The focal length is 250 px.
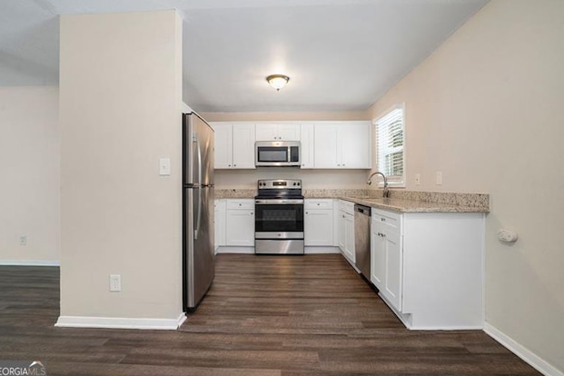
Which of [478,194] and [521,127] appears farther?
[478,194]

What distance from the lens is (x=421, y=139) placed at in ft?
8.94

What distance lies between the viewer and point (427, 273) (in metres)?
1.92

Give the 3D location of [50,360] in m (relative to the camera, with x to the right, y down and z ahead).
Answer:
(-1.43, 1.06, 1.57)

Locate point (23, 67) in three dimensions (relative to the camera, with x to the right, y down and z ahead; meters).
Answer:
(-2.97, -1.38, 2.90)

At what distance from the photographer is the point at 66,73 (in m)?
1.97

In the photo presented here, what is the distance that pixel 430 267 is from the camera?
1922 mm

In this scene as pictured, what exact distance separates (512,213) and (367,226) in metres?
1.23

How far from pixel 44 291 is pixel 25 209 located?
1564 mm

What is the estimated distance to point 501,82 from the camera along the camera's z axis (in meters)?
1.74

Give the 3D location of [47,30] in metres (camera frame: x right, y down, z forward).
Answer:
(-2.03, -1.37, 2.19)

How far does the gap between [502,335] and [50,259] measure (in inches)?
193

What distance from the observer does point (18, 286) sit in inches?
106

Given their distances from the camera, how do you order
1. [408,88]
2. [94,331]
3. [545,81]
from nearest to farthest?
[545,81] < [94,331] < [408,88]

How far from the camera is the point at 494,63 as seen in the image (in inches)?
70.6

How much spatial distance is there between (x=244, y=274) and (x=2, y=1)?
3.18 meters

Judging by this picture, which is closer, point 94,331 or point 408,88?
point 94,331

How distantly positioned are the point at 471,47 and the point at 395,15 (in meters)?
0.65

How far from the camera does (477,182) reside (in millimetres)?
1940

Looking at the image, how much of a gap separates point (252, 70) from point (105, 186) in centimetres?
197

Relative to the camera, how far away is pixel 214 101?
404cm

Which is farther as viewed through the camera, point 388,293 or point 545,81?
point 388,293

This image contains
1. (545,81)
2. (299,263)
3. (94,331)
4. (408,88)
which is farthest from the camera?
(299,263)
